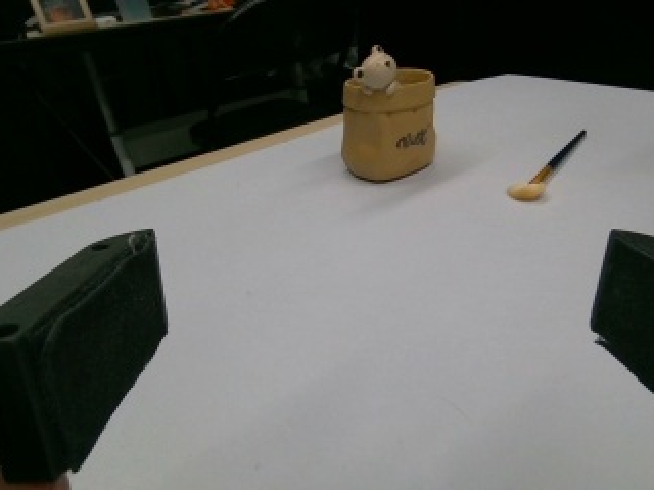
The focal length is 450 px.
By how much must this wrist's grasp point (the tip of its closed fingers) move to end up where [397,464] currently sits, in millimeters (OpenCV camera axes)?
(12, 76, 54)

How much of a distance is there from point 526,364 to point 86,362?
0.612 feet

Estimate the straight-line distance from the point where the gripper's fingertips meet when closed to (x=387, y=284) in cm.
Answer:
15.1

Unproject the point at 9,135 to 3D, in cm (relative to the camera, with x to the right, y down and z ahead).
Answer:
(-113.5, -39.2, 163.3)

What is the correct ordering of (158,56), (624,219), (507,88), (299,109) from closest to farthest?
(624,219) → (507,88) → (299,109) → (158,56)

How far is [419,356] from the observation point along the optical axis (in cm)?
21.1

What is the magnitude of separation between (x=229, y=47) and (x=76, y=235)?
855mm

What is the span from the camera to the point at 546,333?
0.213 m

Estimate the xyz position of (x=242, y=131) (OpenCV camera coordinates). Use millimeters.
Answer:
(-237, -320, 1264)

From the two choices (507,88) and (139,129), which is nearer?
(507,88)

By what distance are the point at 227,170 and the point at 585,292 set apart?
33.8cm

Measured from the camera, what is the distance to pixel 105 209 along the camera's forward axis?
0.401 meters

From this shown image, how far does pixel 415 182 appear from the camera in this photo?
1.235 ft

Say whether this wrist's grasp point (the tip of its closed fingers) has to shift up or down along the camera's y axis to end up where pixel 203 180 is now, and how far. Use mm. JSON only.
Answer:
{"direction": "up", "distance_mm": 69}

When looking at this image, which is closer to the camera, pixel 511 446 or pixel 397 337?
pixel 511 446

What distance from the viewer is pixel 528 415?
0.579 feet

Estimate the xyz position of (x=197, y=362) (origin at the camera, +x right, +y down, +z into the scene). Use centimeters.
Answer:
(-6.5, 5.9, 22.6)

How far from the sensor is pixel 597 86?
568 millimetres

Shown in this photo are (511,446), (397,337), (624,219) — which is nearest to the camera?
(511,446)

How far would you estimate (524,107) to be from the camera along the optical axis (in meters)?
0.528

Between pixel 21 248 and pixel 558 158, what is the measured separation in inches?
17.50

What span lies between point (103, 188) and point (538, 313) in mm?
442

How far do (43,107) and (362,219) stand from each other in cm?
173.0

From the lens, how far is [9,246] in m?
0.359

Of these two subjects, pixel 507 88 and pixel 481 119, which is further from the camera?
pixel 507 88

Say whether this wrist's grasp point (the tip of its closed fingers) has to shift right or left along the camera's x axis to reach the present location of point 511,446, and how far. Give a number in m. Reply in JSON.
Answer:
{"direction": "right", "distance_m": 0.056}

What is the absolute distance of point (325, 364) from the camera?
0.703 feet
